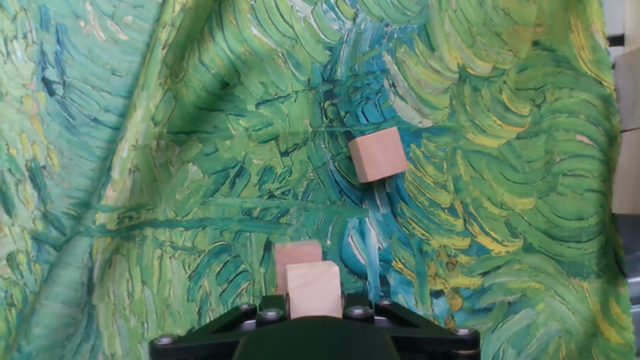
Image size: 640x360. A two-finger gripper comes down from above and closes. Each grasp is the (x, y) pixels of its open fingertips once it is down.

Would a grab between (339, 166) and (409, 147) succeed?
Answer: Yes

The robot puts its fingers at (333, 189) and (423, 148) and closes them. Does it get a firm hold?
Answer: Yes

